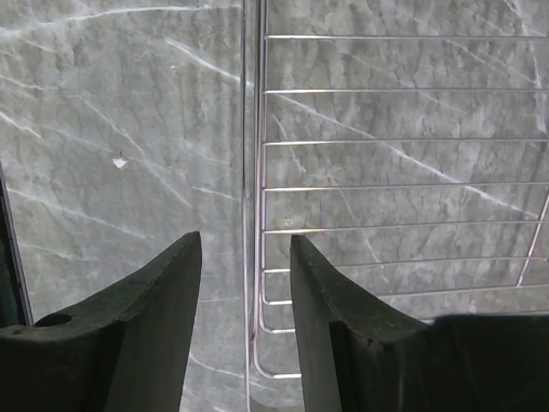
Depth of point (47, 157) from the viewer? -> 260mm.
How much more distant from the viewpoint is point (122, 242) than point (71, 1)? -> 72mm.
Give the range difference of point (365, 174) relative to point (43, 104). -> 50mm.
When you look at this photo, can you tell me which of the two, point (211, 278) or point (70, 76), is positioned farther away from the camera that took it? -> Point (211, 278).
